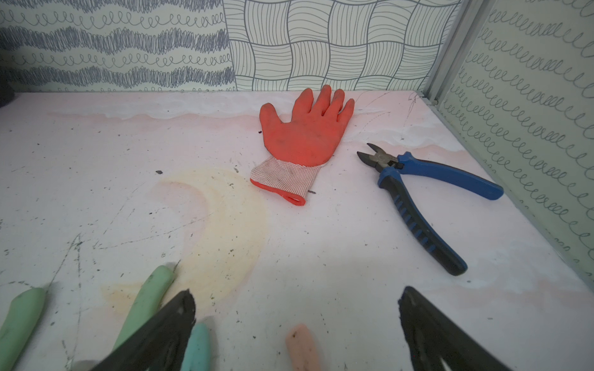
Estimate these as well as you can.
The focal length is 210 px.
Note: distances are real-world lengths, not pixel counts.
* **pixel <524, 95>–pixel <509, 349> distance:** 305 millimetres
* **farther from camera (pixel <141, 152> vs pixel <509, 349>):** Pixel <141, 152>
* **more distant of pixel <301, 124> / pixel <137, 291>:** Pixel <301, 124>
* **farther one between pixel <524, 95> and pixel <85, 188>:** Pixel <524, 95>
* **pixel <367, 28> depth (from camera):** 359 millimetres
